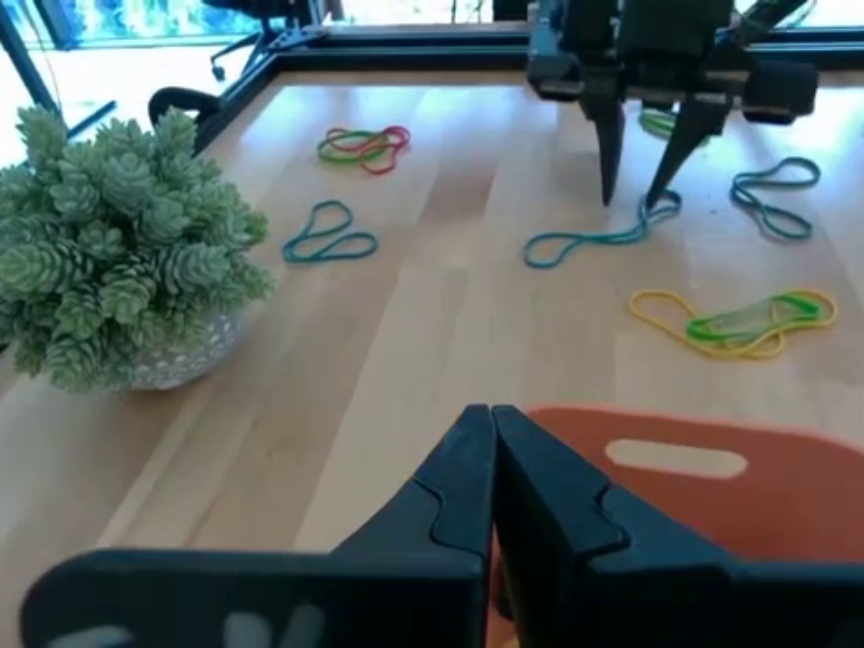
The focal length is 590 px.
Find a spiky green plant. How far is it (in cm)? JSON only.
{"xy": [107, 236], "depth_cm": 25.4}
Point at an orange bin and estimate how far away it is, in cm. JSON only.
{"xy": [818, 503], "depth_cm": 19.8}
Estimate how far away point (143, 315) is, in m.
0.264
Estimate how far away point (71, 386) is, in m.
0.258
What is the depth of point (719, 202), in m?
0.434
